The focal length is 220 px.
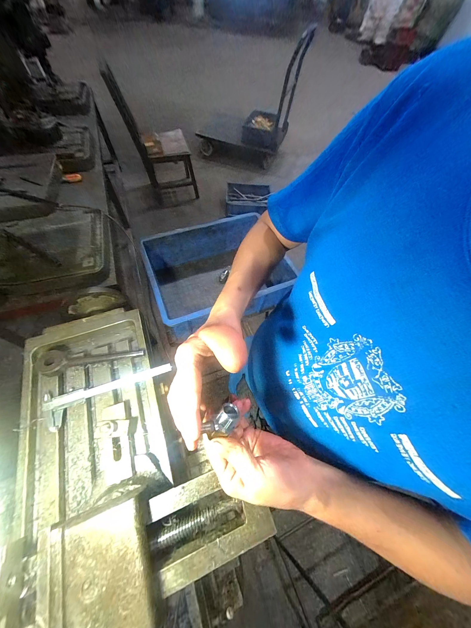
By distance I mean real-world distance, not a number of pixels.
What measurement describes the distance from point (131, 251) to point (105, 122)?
110.9 centimetres

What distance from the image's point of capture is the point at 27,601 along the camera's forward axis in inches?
9.82

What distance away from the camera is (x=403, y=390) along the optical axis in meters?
0.178

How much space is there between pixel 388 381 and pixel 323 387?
0.225 feet

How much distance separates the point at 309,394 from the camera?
0.845ft

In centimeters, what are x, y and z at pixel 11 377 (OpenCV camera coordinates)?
(-130.1, 37.0, 127.5)

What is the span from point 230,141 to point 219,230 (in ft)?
6.142

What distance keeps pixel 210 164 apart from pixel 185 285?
78.33 inches

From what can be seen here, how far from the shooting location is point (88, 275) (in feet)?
2.664

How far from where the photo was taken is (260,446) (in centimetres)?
25.1

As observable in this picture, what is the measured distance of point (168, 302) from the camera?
0.713 m

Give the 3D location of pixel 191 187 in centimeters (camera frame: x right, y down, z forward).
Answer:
(-38.1, -109.5, 190.1)

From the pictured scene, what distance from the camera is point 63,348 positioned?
49.6 centimetres

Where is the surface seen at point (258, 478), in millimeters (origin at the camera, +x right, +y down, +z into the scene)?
(22, 152, 203)

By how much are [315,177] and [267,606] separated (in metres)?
1.558

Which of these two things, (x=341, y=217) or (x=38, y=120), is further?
(x=38, y=120)

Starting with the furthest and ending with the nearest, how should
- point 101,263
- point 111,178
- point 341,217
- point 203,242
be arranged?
1. point 111,178
2. point 101,263
3. point 203,242
4. point 341,217

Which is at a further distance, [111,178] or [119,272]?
[111,178]

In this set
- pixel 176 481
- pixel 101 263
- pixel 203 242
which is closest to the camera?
pixel 176 481

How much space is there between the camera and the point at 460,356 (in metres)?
0.145

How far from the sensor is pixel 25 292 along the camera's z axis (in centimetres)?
76.0

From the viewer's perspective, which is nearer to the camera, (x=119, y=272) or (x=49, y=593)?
(x=49, y=593)

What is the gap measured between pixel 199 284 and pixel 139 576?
64.1 cm
